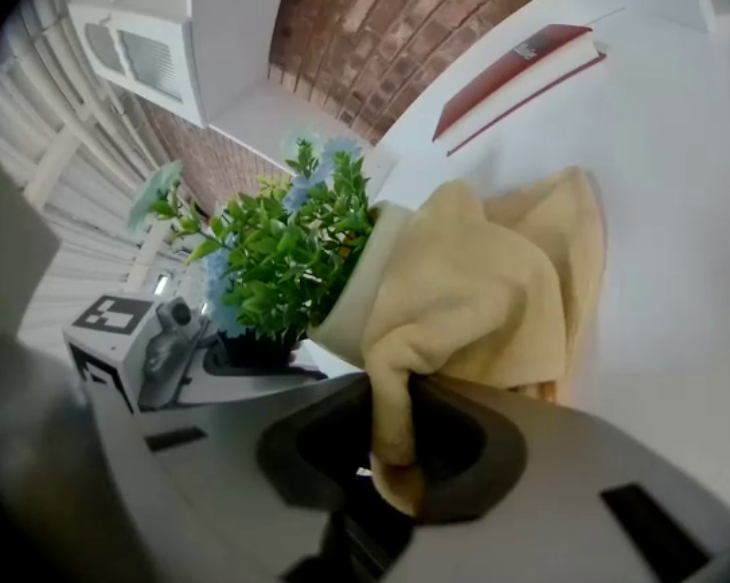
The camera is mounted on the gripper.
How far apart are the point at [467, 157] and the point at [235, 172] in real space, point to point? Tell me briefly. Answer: Roughly 159.4 cm.
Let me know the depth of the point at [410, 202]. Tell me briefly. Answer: Estimated at 30.8 cm.
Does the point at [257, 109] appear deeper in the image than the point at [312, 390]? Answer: Yes.
